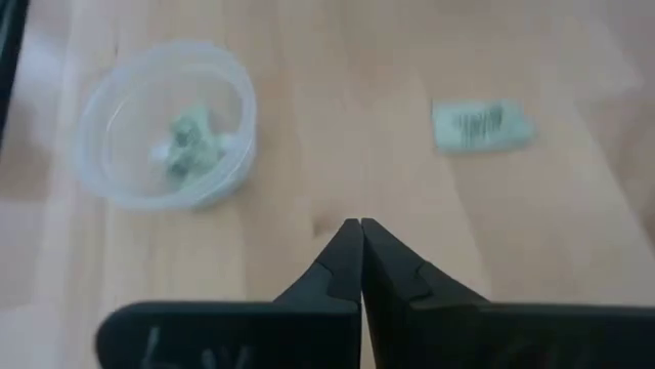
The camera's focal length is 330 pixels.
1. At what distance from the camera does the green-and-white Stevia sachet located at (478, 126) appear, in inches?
around 8.7 in
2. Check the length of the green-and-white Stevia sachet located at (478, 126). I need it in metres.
around 0.065 m
